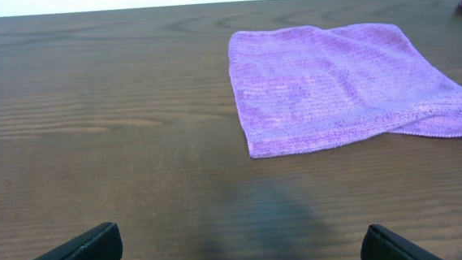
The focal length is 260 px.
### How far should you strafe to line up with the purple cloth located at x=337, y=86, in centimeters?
I'd say 13.2 centimeters right.

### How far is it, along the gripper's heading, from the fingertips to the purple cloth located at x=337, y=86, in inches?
Roughly 11.1 inches.

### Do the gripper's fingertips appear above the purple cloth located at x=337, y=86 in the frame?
No.

